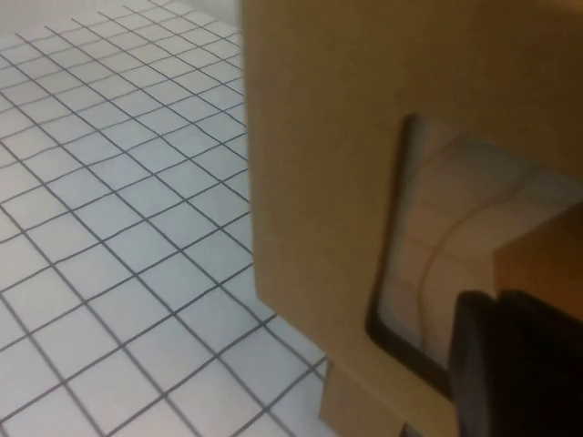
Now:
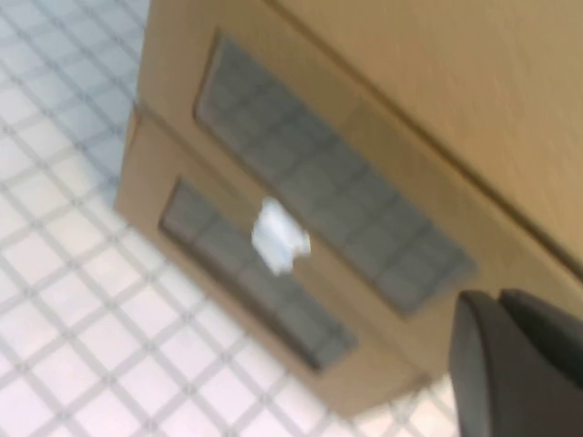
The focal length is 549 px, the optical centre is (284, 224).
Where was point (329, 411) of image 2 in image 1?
out of view
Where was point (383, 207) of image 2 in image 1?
out of view
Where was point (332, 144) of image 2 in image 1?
out of view
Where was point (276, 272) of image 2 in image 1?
out of view
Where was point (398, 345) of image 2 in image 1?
out of view
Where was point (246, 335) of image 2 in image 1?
out of view
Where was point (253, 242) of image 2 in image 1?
out of view
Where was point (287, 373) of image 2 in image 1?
out of view
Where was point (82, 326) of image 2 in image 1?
out of view
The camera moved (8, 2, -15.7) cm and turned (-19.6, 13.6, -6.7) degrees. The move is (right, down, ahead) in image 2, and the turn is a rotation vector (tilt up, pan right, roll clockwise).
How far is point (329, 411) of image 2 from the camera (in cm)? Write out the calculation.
Same point in image 1: out of view, so can't triangulate
Estimated depth: about 46.6 cm
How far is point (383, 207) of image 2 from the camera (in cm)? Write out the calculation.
Same point in image 1: out of view, so can't triangulate
Estimated depth: about 28.1 cm
